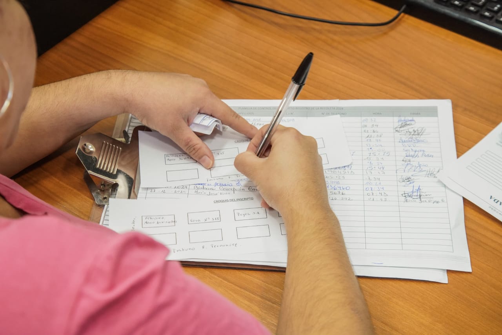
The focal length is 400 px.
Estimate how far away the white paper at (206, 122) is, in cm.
69.6
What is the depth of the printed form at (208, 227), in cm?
63.7
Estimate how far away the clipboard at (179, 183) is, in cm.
68.5
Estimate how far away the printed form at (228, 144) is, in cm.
71.1
